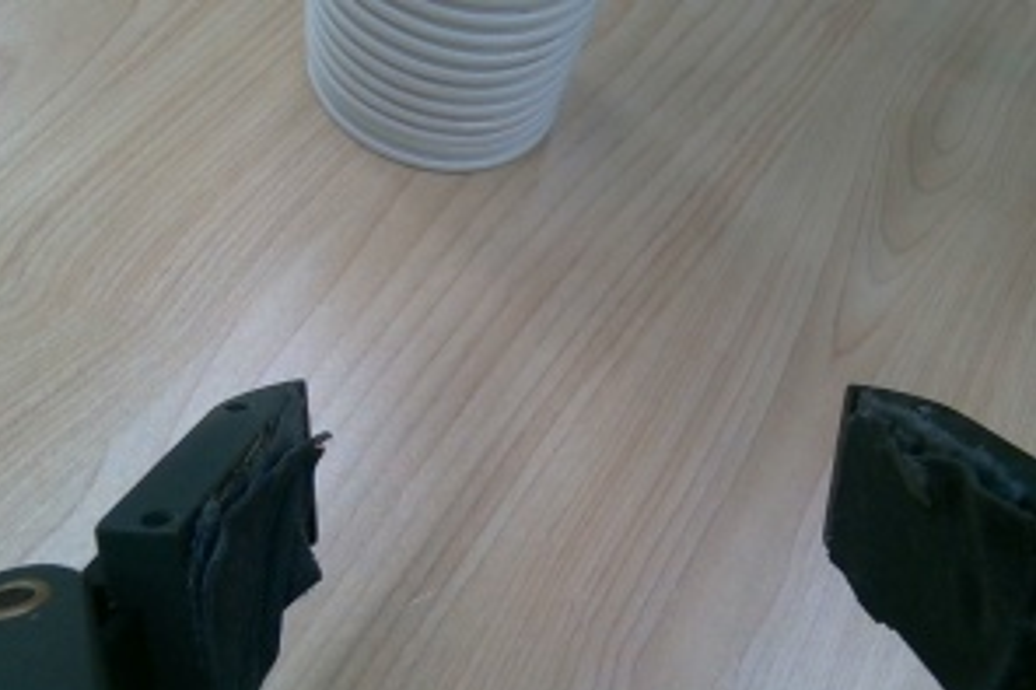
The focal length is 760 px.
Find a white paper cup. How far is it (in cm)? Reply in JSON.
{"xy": [439, 75], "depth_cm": 17.5}
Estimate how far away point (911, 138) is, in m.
0.250
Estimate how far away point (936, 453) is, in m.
0.082
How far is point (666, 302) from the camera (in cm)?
20.5
